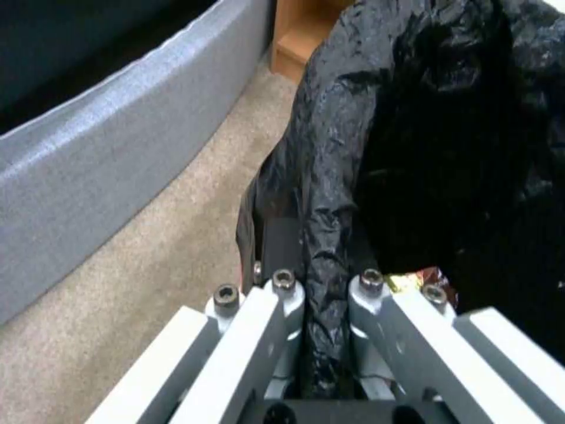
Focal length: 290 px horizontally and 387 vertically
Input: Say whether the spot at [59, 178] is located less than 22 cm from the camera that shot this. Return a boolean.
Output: false
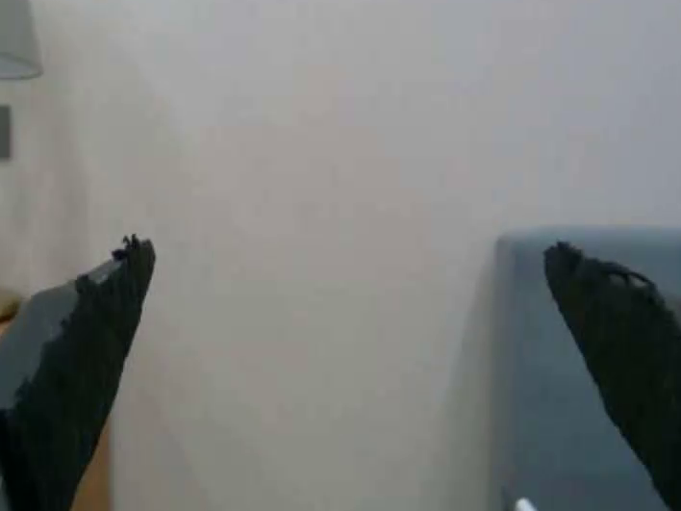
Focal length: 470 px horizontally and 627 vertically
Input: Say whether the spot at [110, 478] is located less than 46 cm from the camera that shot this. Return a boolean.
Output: false
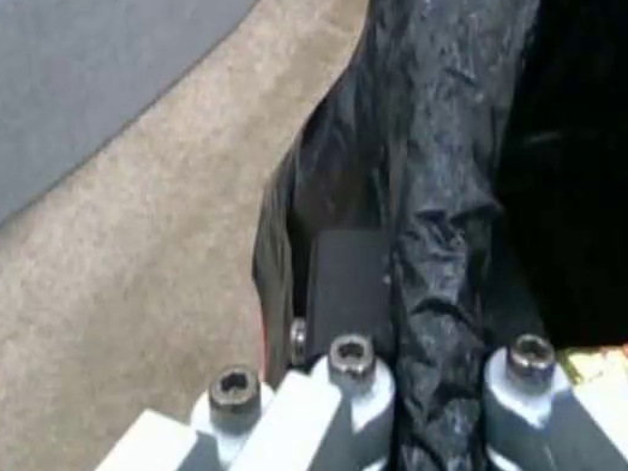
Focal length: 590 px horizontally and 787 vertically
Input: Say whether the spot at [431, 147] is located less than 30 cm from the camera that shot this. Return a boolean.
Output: true
